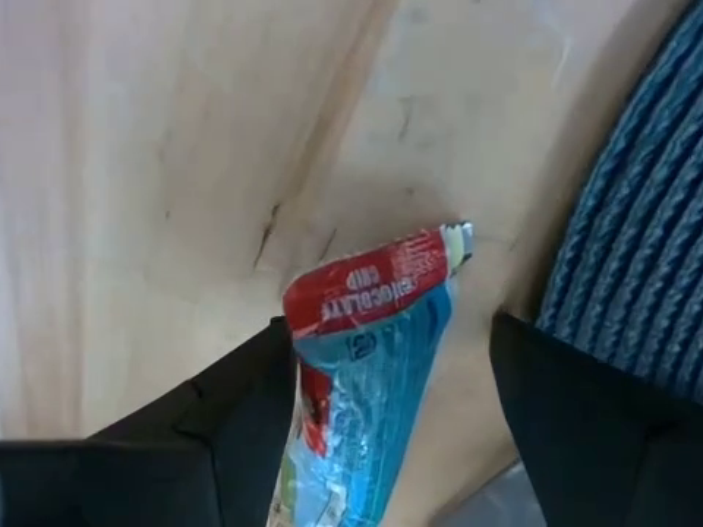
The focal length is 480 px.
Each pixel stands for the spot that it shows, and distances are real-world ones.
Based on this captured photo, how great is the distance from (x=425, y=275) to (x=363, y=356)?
1.8cm

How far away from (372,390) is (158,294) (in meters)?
0.054

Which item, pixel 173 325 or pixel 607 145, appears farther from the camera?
pixel 173 325

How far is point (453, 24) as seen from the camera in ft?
0.224

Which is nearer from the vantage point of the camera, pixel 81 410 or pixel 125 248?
pixel 125 248

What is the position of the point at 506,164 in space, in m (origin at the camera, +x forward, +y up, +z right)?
(0.081, 0.017, 0.026)

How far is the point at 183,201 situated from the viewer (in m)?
0.092

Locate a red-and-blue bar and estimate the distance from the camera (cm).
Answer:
(366,352), 8.3 cm

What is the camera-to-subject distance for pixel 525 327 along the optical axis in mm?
97

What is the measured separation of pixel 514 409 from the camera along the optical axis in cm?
9.5

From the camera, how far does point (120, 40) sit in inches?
2.91

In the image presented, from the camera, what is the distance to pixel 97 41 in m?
0.074

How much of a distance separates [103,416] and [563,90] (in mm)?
145

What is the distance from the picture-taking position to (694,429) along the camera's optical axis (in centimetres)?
5.9

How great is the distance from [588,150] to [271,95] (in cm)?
5.3

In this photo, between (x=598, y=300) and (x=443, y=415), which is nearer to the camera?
(x=598, y=300)

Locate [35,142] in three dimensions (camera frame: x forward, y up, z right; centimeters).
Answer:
(8.7, 2.2, -5.7)

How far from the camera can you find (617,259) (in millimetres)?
89
